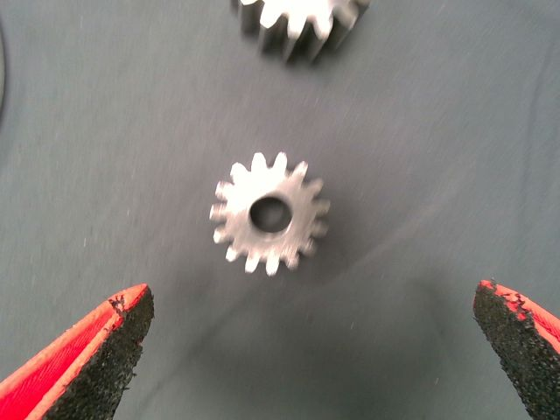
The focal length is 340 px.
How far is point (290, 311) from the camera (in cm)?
14.0
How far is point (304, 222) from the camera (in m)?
0.116
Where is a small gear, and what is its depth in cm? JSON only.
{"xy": [263, 183], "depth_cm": 11.4}
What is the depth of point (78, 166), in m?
0.125
